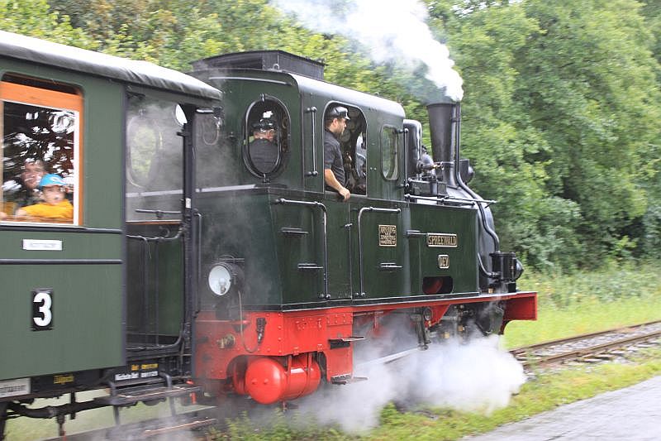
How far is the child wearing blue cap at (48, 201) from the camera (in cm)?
473.4
